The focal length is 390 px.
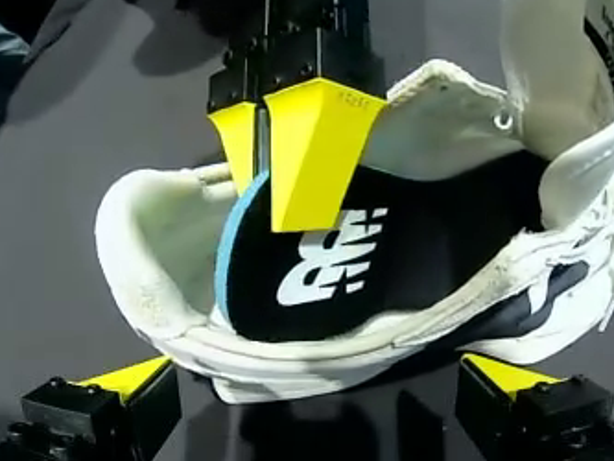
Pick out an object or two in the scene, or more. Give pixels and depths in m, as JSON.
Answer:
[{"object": "thin light-blue insole", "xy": [240, 225], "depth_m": 0.099}]

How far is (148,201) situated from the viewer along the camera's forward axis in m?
0.103

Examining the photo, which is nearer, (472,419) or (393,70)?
(472,419)

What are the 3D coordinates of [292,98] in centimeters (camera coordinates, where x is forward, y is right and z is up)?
(9.1, -0.4, 3.2)

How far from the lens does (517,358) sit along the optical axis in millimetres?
160

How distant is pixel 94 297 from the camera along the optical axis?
0.715ft

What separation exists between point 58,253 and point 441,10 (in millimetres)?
386

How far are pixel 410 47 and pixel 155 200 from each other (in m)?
0.265

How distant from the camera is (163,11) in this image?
1.188 feet

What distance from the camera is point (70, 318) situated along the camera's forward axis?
0.214 meters

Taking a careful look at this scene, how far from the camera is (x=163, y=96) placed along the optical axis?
0.957 ft

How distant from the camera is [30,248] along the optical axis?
24.1 cm

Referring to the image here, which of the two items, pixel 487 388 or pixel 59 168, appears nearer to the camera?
pixel 487 388

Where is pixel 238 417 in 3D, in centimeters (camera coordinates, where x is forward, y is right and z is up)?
(18.1, -3.5, -9.5)

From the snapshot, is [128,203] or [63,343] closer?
[128,203]

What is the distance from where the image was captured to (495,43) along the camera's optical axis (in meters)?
0.287

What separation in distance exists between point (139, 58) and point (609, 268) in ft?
1.305

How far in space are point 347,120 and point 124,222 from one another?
6.2 centimetres
